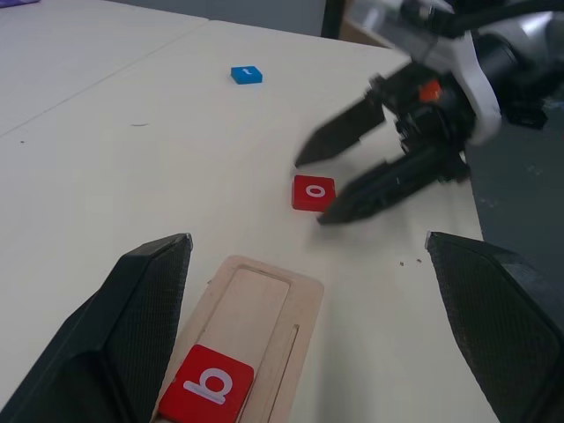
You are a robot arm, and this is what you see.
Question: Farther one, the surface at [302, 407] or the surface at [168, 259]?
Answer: My answer is the surface at [302, 407].

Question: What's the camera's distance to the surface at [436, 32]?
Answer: 18.3 centimeters, roughly.

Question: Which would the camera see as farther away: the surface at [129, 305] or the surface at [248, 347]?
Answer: Farther: the surface at [248, 347]

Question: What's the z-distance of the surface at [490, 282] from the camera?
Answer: Its depth is about 7.3 centimeters.

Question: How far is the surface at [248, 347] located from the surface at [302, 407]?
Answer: It's about 3.5 centimeters.

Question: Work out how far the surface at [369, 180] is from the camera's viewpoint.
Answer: It's 20.9 centimeters away.

